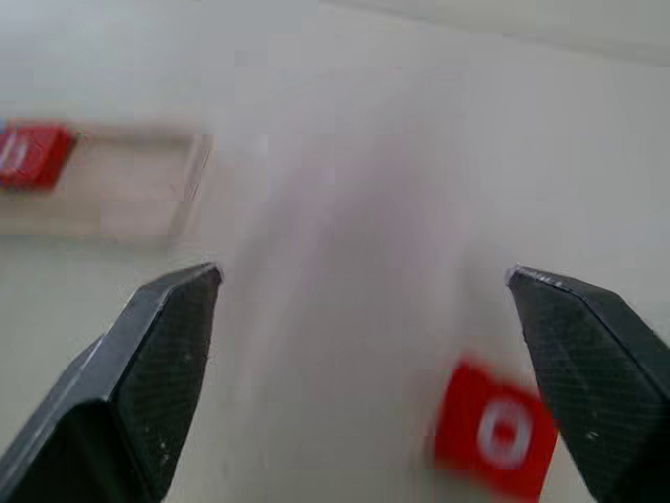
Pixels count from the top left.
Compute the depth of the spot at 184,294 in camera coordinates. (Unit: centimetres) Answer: approx. 7.9 cm
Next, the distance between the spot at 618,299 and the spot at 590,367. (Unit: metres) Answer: approx. 0.013 m
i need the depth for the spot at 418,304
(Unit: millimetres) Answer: approx. 142 mm
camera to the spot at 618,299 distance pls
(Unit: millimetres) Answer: approx. 72 mm
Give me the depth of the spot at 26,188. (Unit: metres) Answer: approx. 0.179 m
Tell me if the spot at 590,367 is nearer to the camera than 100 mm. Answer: yes
